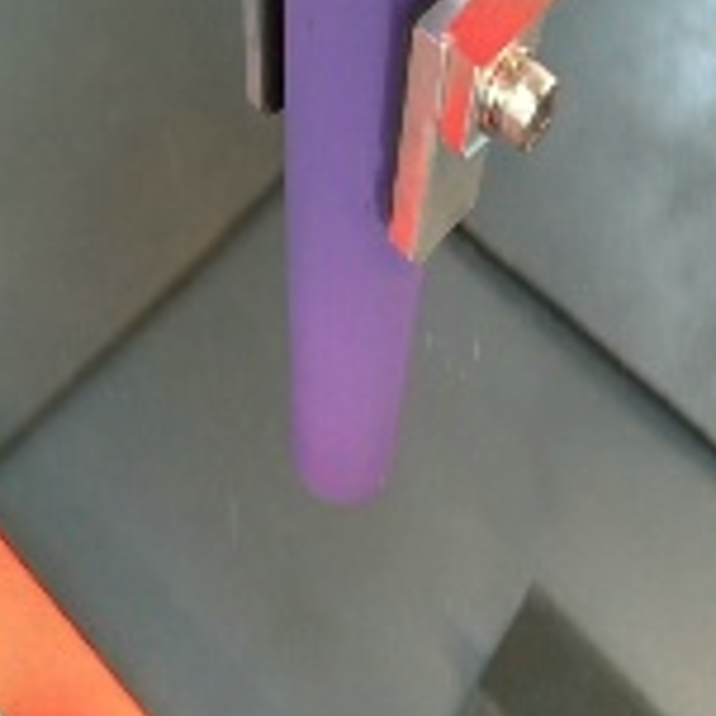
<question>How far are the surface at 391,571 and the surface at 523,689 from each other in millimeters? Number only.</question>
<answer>66</answer>
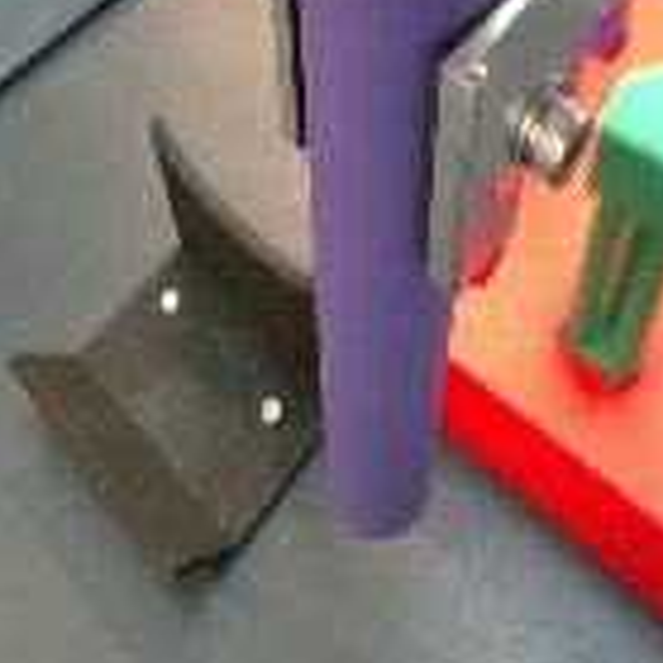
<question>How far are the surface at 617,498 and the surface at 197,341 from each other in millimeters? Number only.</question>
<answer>209</answer>
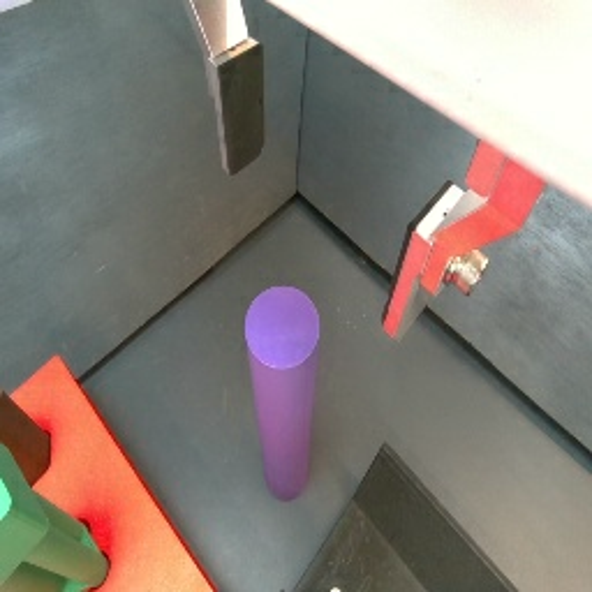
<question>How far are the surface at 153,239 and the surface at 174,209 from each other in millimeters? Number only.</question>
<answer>29</answer>
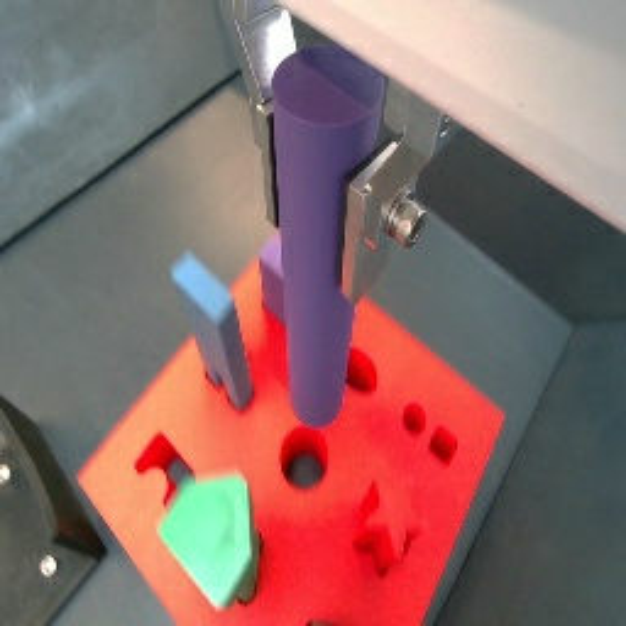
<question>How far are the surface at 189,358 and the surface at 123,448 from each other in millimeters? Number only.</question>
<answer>70</answer>
